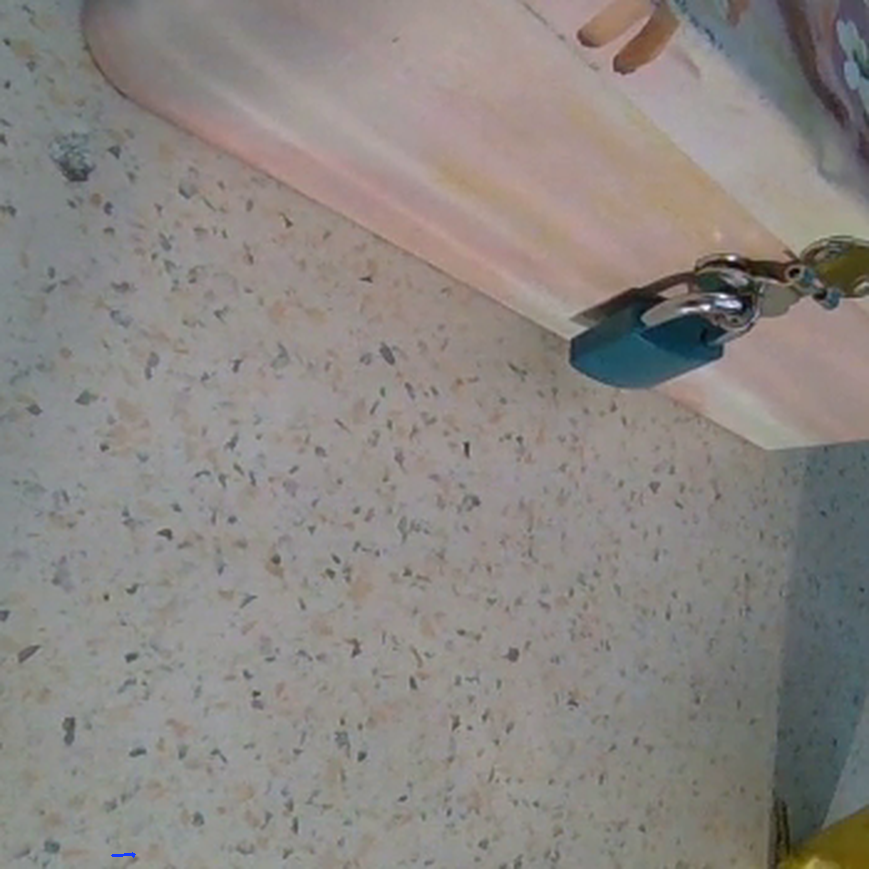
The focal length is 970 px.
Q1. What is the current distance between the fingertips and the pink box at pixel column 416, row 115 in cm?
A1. around 11.4 cm

